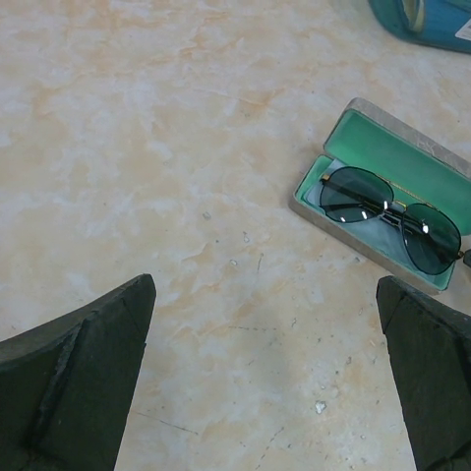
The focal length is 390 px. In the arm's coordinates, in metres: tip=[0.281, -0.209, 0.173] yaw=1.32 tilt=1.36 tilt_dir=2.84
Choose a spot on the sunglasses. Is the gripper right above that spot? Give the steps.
Sunglasses: at (388, 212)
Where the gripper would land: (218, 357)
Error right in the image ≈ 0.145 m
Error up in the image ≈ 0.130 m
Image right, in the arm's axes = (cos(yaw), sin(yaw)) = (cos(1.32), sin(1.32)) = (0.248, 0.969)
Image up, in the arm's axes = (-sin(yaw), cos(yaw)) = (-0.969, 0.248)
Move = error right × image right + error up × image up = 0.145 × (0.248, 0.969) + 0.130 × (-0.969, 0.248) = (-0.090, 0.173) m
New position = tip + move = (0.281, -0.209) + (-0.090, 0.173) = (0.191, -0.036) m
Length of the move = √((-0.090)² + 0.173²) = 0.195 m
Lined up (within 0.02 m)? 0.195 ≥ 0.02, so no
